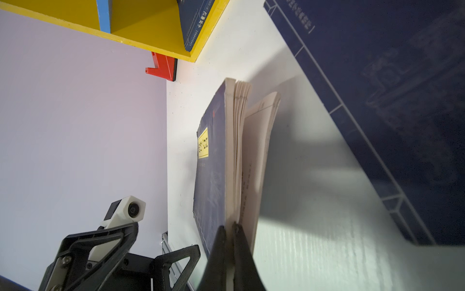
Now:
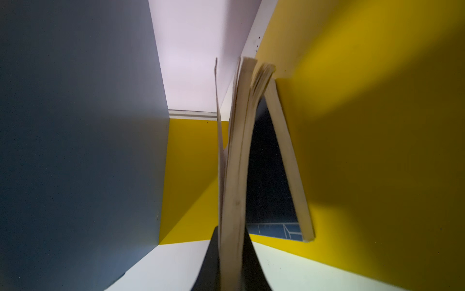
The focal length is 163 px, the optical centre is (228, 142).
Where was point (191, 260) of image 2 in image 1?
[133, 147]
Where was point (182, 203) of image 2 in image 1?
[128, 13]
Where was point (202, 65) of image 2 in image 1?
out of view
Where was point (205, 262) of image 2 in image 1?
on the gripper
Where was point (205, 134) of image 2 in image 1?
out of view
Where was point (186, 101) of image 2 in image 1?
out of view
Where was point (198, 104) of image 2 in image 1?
out of view
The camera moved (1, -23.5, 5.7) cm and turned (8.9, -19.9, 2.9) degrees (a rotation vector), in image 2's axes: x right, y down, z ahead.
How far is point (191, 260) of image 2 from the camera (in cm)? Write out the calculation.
In image 1: (133, 147)
Lens distortion: small, but non-square pixels can throw off triangulation
Depth ≈ 51.3 cm
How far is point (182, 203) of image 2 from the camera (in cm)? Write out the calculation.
In image 1: (128, 13)
Lens distortion: small, but non-square pixels can throw off triangulation
Depth ≈ 27.2 cm
